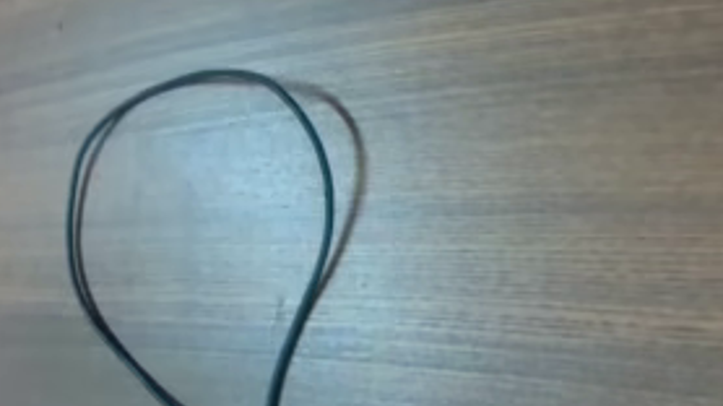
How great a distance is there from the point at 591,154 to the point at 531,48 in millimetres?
57

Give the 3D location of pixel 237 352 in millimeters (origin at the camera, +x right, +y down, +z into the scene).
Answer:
(-61, 74, 433)

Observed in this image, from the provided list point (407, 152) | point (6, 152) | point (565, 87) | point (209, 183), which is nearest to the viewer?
point (565, 87)

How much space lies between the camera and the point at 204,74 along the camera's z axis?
1.531 ft

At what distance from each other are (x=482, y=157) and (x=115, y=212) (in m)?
0.222

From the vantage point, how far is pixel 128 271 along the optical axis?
1.560 ft

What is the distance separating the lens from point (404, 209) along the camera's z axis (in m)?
0.398

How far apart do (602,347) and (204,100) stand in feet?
0.814

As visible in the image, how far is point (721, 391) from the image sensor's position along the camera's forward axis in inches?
12.69

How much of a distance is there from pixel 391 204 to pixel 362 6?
10.3cm

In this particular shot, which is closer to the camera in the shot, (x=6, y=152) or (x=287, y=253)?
(x=287, y=253)

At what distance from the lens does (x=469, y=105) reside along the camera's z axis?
0.387 metres

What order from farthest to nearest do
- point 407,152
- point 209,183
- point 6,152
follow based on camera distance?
point 6,152, point 209,183, point 407,152

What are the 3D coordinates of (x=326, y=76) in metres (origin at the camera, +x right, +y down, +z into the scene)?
(-0.017, -0.065, 0.428)

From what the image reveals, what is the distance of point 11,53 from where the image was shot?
0.552 metres

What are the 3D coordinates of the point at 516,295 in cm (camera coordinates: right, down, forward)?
(6.7, 3.9, 36.6)

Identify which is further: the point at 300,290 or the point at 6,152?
the point at 6,152

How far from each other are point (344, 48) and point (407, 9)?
0.038 metres

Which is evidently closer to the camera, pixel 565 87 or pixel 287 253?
pixel 565 87

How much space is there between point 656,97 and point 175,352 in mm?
273

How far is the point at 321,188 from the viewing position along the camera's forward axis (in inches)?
16.58

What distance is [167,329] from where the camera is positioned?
45.6 cm

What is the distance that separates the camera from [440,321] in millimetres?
382
